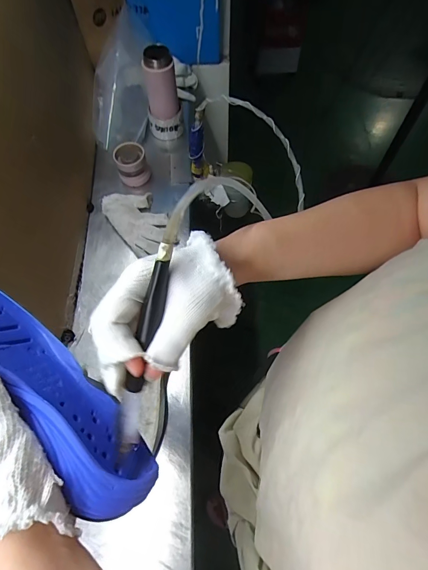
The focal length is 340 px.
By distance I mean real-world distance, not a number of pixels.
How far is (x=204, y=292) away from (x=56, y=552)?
18.1cm

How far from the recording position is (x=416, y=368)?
0.183 meters

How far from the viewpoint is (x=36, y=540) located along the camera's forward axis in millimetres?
203

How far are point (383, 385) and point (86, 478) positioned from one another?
0.641 ft

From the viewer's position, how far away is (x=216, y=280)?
0.787 ft

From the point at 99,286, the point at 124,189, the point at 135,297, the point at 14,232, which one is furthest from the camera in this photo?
the point at 124,189

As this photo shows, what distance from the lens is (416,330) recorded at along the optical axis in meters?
0.193

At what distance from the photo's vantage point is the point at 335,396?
22.0cm

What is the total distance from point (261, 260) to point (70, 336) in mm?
472

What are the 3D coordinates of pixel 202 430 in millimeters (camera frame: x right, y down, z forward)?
(-38, 472, 1109)

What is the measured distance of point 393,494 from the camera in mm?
158

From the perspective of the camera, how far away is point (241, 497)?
381 millimetres

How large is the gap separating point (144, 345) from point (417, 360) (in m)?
0.169

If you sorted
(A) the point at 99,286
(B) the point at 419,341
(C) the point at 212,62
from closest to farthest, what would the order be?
(B) the point at 419,341 → (A) the point at 99,286 → (C) the point at 212,62

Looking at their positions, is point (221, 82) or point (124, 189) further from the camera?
point (221, 82)

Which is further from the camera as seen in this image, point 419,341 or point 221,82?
point 221,82

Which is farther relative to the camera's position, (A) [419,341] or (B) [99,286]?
(B) [99,286]

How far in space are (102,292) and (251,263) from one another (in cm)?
47.4

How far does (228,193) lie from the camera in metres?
0.833

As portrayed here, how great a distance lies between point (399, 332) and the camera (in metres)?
0.200

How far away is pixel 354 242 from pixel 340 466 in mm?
181

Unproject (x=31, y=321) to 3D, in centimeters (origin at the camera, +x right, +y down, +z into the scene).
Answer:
(-16.6, 3.3, 31.3)

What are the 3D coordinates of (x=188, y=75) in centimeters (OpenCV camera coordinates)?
(-6.8, -55.8, 91.4)
